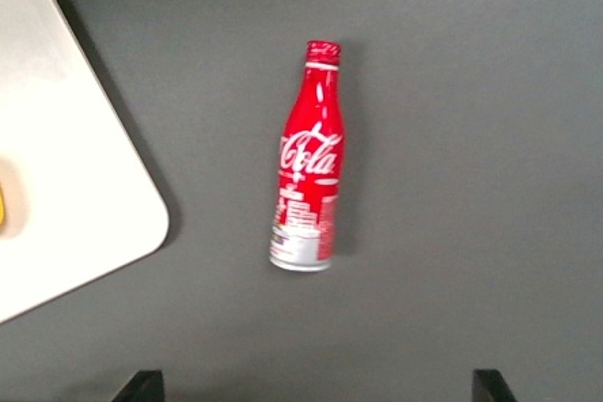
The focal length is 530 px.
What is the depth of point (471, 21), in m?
0.439
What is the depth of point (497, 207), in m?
0.468
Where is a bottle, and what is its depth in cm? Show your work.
Pixel: (314, 137)
Opposite edges: (300, 271), (322, 41)
Span in the image = √((322 - 300)² + (271 - 41)²) = 231 px
Physical span ≈ 18.7 cm
Depth = focal length × physical span / span in the image = 530 × 18.7 / 231 = 42.9 cm
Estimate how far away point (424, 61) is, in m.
0.447
